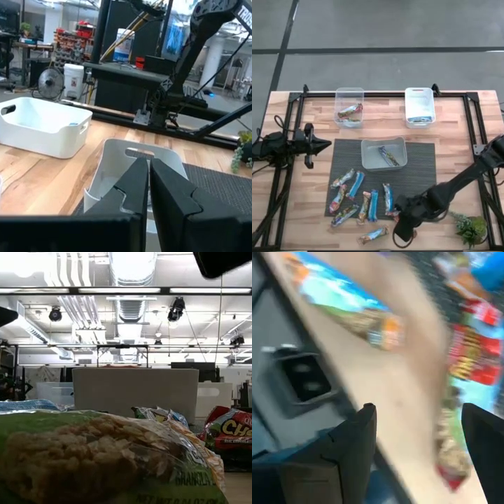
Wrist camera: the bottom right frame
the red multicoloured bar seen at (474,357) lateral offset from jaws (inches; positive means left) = -1.3
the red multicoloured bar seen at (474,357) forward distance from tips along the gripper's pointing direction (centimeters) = 3.9
